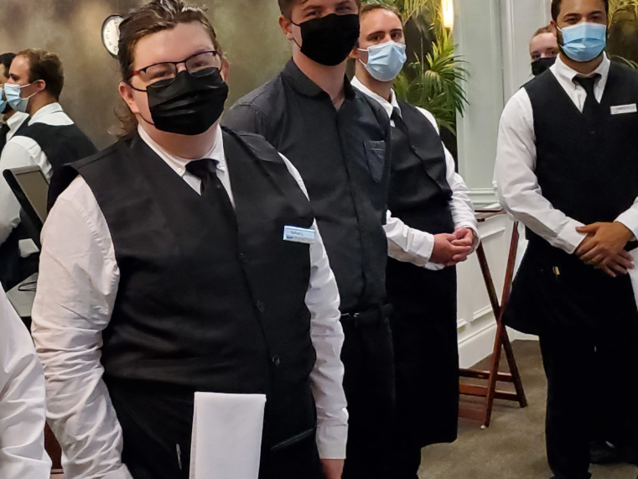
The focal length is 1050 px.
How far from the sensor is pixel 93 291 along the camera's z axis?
6.25ft

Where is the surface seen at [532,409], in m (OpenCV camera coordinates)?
(1.04, 0.84, 5.35)

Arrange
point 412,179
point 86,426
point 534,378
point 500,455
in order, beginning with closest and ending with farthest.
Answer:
point 86,426 → point 412,179 → point 500,455 → point 534,378

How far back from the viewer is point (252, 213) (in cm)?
197

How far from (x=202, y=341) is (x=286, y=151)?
2.85ft

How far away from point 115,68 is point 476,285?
3212 millimetres

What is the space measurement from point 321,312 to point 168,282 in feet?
1.26

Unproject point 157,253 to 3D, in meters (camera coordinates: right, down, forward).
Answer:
(-0.29, 0.03, 1.88)

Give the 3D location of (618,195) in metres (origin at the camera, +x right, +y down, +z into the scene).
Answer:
(0.99, -0.15, 3.70)

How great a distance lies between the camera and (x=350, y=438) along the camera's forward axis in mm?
2664

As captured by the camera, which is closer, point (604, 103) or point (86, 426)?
point (86, 426)

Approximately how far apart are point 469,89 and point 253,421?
4.90 metres

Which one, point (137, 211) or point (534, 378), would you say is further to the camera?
point (534, 378)

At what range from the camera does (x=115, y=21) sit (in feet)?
13.2

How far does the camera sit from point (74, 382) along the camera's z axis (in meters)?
1.89

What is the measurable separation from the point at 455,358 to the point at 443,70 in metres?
3.08

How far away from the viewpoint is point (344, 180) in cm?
265

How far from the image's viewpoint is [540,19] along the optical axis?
21.5ft

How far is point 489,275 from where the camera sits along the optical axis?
16.9 ft

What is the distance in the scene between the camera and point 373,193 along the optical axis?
2.76m

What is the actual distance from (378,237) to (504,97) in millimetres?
4095

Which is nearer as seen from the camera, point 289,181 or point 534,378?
point 289,181

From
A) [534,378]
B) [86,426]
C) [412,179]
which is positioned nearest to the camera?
[86,426]
